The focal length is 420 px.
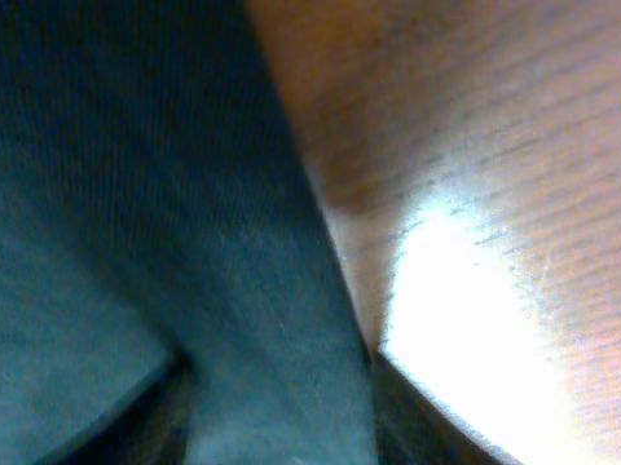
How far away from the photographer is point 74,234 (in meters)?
0.07

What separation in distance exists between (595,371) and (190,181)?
0.341 feet

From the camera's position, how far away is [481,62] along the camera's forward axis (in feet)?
0.18

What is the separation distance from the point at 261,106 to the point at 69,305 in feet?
0.19

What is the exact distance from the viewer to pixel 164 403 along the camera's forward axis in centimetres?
7.2

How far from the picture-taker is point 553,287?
8.4 cm

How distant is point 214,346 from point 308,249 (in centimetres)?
3.5

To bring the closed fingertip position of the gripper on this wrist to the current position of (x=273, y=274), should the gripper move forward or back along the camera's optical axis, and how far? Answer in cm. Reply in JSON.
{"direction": "back", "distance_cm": 1.7}

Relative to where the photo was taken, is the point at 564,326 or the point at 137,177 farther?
the point at 564,326

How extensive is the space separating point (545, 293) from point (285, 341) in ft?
0.17

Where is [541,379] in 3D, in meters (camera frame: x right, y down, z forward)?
(0.056, 0.036, 0.107)

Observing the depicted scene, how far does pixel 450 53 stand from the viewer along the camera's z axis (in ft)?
0.17

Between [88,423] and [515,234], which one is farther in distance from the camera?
[88,423]

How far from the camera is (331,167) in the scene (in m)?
0.06

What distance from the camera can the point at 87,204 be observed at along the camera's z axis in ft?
0.21

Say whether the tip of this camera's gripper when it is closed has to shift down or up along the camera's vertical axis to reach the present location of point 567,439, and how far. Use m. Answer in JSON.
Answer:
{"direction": "down", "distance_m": 0.027}

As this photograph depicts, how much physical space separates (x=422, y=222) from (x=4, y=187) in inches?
2.68

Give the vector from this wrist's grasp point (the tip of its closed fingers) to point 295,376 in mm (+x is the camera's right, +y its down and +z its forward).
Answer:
(3, -1, 3)

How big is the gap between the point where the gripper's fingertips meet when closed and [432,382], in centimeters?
3.9

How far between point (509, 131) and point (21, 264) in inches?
3.32

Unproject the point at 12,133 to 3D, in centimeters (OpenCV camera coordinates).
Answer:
(-4.3, -1.4, 5.7)

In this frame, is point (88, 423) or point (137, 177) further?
point (88, 423)

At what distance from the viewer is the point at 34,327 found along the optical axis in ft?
0.28

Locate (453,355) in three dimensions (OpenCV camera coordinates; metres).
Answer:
(0.032, 0.028, 0.098)

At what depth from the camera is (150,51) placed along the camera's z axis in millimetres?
51
